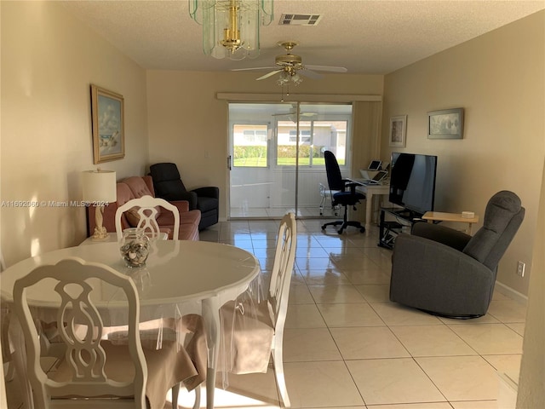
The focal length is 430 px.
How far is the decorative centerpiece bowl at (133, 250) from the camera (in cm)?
217.0
